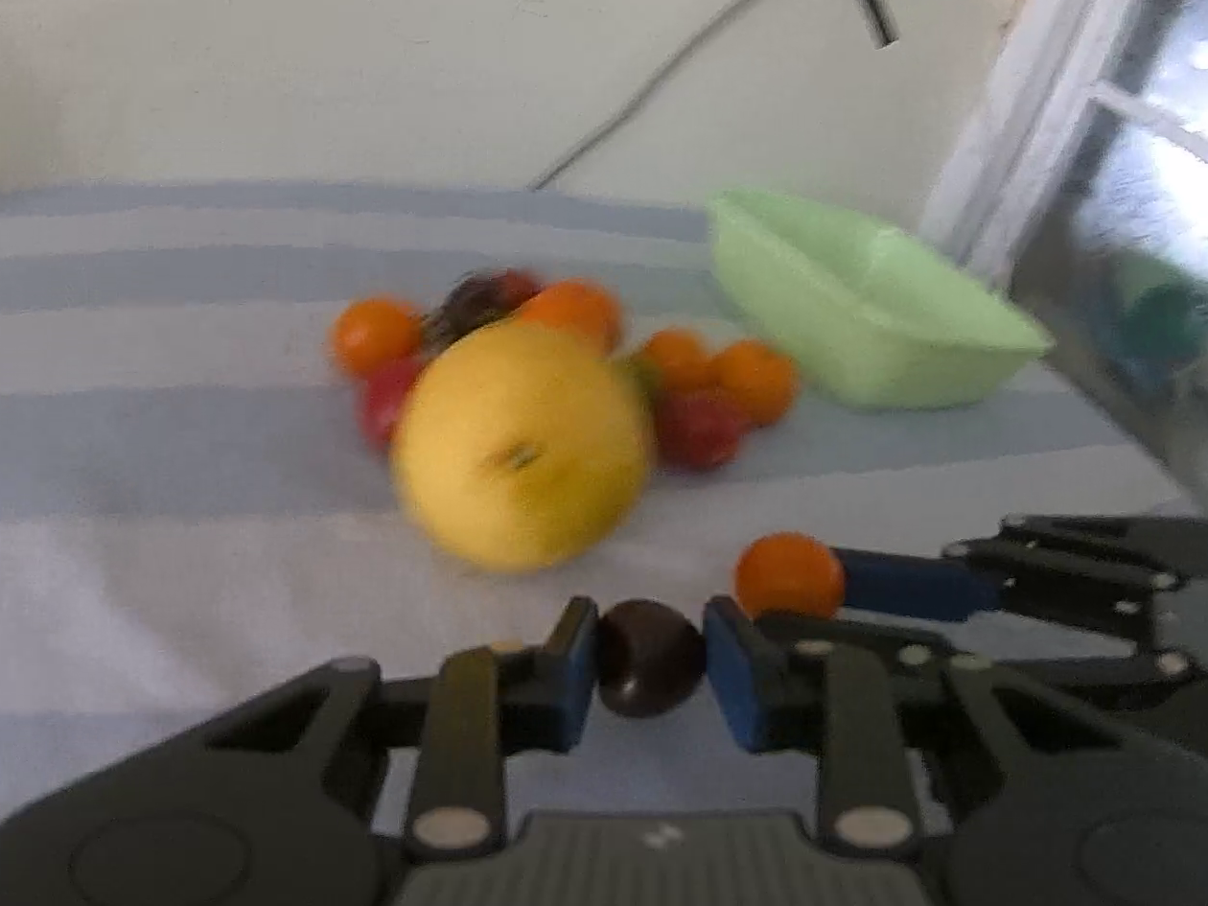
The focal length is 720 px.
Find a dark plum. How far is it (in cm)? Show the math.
Position in the image: (651, 670)
Edges: (651, 600), (651, 718)
Span in pixels = 718 − 600 = 118 px
True span ≈ 2.4 cm
Distance from the camera = focal length × true span ÷ span in pixels = 720 × 2.4 ÷ 118 = 14.6 cm
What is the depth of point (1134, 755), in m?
0.06
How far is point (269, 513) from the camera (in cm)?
18.9
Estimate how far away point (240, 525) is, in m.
0.18
